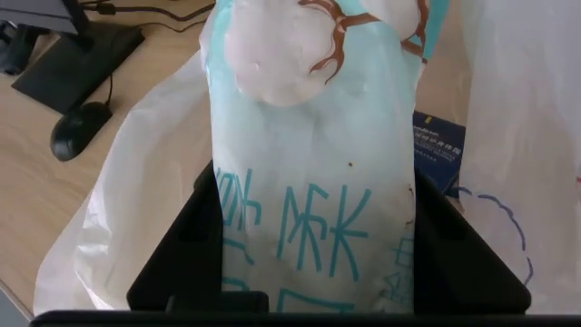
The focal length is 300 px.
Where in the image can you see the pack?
(313, 182)

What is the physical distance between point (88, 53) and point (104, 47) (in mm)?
28

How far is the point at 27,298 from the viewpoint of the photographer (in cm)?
25.0

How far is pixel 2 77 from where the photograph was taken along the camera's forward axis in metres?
0.495

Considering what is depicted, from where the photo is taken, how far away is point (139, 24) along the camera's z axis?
43.3 centimetres

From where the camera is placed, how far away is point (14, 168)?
345mm

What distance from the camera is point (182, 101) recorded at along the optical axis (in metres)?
0.150

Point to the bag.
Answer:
(136, 218)

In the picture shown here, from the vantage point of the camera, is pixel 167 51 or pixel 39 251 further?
pixel 167 51

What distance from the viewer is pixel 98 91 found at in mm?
386

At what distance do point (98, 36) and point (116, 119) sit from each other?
17.8 cm

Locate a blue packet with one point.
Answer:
[439, 150]

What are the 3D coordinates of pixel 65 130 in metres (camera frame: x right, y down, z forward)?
(-0.251, -0.041, 0.328)

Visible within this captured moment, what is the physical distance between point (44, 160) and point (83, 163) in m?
0.066

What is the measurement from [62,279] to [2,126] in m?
0.411

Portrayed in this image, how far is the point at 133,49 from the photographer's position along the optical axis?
409mm

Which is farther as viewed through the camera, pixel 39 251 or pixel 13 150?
pixel 13 150

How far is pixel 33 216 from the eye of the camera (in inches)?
11.64

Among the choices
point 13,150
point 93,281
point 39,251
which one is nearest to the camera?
point 93,281

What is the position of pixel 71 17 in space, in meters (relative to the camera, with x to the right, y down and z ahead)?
(-0.194, -0.131, 0.258)
